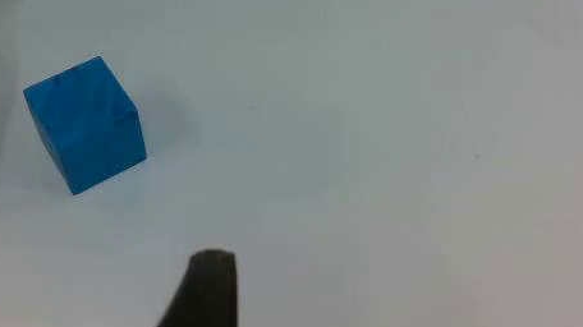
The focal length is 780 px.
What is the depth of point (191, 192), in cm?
45.2
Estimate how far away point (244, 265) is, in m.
0.422
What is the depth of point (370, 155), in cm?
46.4
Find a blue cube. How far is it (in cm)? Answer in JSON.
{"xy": [86, 115], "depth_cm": 42.8}
